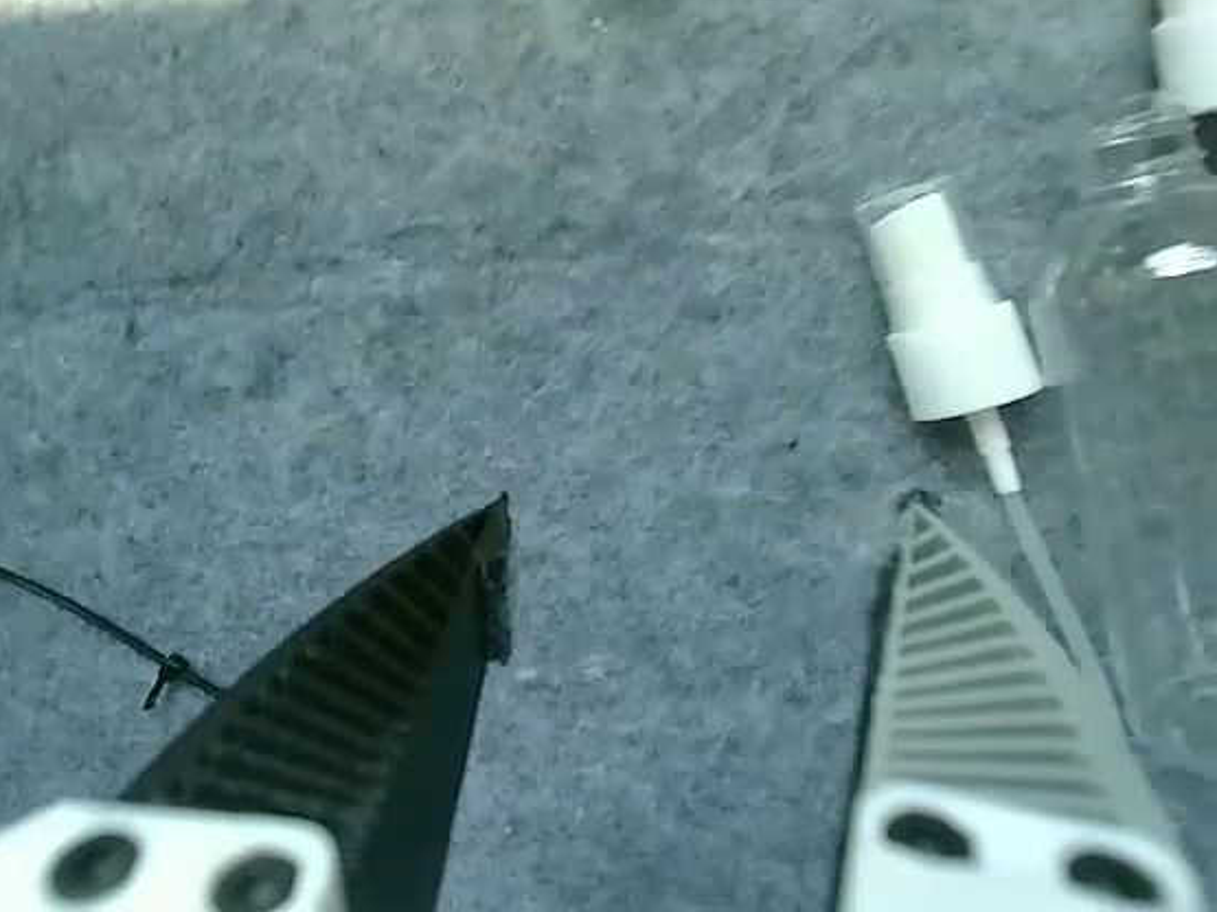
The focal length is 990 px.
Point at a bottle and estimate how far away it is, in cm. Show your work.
Pixel: (1147, 297)
Opposite edges: (1144, 104), (1144, 742)
Apparent size = 742 - 104 = 638 px
Physical size: about 11.9 cm
Depth = focal length * physical size / apparent size = 990 * 11.9 / 638 = 18.5 cm
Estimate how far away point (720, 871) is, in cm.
20.7
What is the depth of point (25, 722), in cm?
23.1
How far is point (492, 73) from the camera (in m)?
0.194
